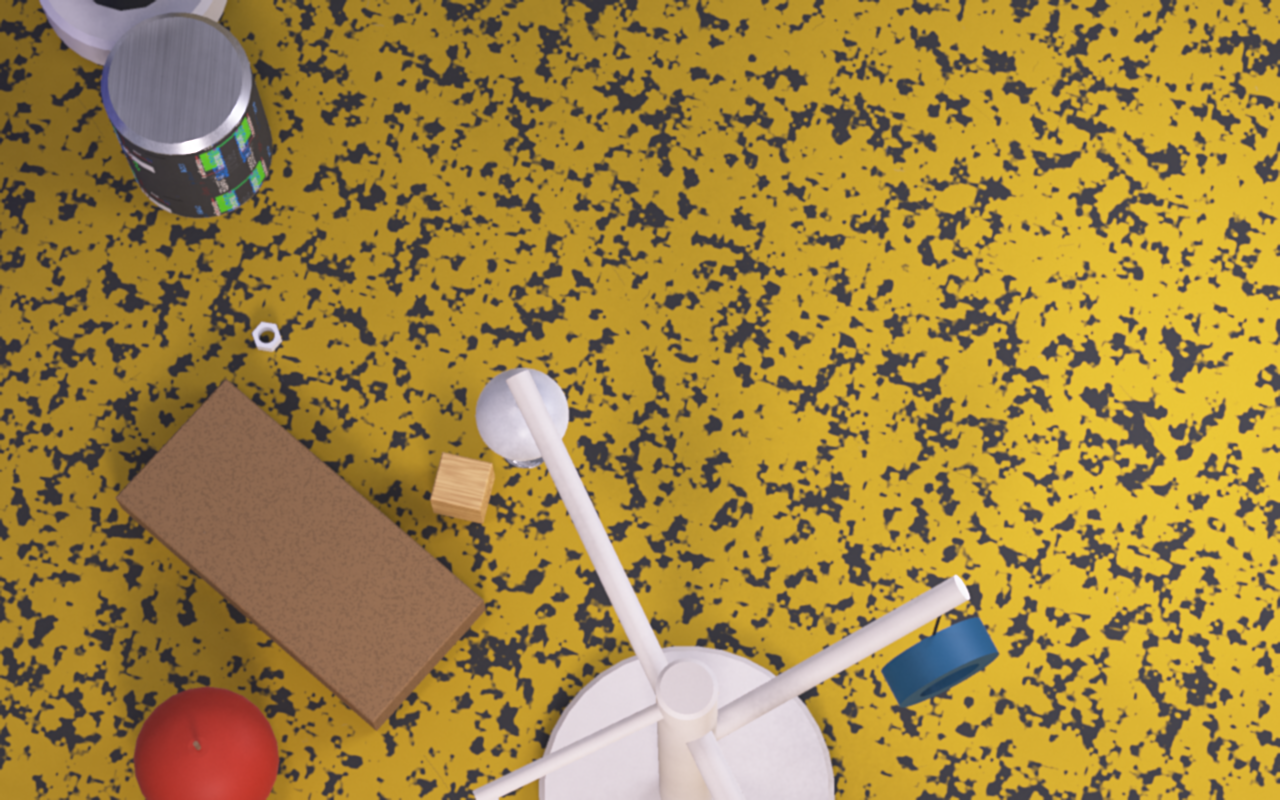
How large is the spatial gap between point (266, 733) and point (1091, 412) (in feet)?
1.465

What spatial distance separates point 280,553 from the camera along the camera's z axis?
6.251 feet

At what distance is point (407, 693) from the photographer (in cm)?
190.4

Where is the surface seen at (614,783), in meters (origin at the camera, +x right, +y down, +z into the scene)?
(-0.013, 0.188, 1.884)

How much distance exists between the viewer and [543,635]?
1.918 metres

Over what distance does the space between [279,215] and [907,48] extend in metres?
0.337

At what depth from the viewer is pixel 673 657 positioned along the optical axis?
6.234 feet

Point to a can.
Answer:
(188, 114)

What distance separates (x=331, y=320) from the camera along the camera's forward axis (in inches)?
77.26

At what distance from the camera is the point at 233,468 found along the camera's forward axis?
1917mm

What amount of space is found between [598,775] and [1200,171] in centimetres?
44.2

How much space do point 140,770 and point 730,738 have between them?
28.8 cm

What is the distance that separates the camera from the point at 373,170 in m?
1.983

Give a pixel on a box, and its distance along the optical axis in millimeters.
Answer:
[301,554], 1905 millimeters

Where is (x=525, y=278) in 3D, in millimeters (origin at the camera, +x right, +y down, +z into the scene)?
(-59, -62, 1967)

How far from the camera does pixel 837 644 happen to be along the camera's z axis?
5.667ft
